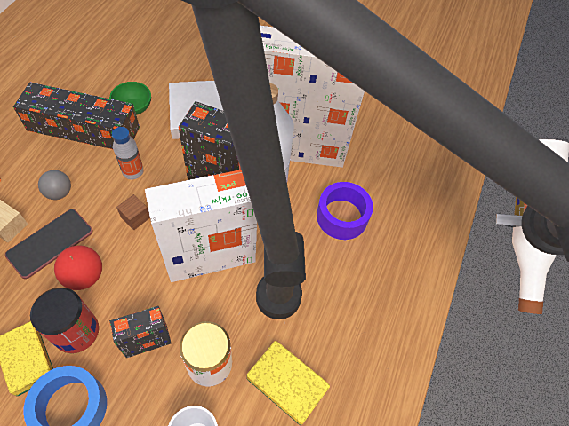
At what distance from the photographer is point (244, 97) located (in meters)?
0.421

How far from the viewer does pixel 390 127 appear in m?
1.114

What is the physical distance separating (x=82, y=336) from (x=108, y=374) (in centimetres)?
7.8

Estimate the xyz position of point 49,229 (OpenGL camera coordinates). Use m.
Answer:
(-0.431, -0.030, -0.925)

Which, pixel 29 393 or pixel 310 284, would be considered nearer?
pixel 29 393

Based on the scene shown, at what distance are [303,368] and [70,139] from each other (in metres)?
0.658

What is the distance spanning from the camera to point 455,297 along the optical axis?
1.829 m

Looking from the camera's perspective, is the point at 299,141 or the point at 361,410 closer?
the point at 361,410

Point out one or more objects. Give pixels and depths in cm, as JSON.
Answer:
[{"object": "box", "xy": [206, 142], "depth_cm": 87.5}, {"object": "can", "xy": [206, 353], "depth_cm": 73.0}]

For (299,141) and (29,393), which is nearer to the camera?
(29,393)

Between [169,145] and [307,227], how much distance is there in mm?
339

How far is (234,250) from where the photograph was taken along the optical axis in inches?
33.92

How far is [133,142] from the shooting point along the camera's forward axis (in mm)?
937

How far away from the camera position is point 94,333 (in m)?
0.823

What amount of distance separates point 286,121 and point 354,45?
434 millimetres

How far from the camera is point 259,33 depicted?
0.386 m

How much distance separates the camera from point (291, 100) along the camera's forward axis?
35.29 inches

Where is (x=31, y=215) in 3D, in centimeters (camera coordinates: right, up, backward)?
(-47.5, -0.4, -94.7)
